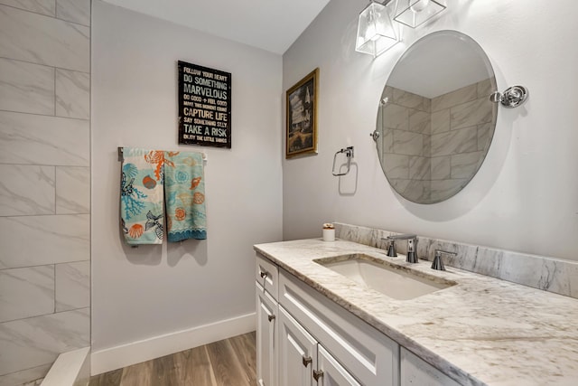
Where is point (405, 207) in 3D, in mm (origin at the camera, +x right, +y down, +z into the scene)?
(550, 69, 1134)

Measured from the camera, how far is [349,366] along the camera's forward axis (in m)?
0.65

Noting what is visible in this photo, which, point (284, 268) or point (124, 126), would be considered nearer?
point (284, 268)

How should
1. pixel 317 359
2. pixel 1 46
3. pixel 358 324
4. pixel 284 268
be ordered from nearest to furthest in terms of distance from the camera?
pixel 358 324, pixel 317 359, pixel 284 268, pixel 1 46

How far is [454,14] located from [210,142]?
64.8 inches

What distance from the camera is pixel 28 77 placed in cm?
144

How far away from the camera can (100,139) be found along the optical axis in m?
1.62

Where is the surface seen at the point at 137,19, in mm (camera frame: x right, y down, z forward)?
(-1079, -1237, 1706)

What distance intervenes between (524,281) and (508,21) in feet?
2.74

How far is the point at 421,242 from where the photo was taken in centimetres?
103

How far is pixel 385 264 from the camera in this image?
3.32ft

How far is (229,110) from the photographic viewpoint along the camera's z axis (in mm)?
2004

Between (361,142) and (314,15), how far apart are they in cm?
109

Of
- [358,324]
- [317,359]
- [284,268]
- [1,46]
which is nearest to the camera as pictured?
[358,324]

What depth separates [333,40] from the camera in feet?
5.22

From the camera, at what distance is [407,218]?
44.1 inches

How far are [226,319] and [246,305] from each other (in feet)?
0.62

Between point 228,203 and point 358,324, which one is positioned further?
point 228,203

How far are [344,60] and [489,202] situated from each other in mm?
1141

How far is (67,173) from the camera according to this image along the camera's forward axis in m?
1.52

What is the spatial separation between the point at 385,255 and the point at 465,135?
583mm

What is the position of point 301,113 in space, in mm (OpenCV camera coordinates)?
(99, -644, 1938)

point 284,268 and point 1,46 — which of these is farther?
point 1,46
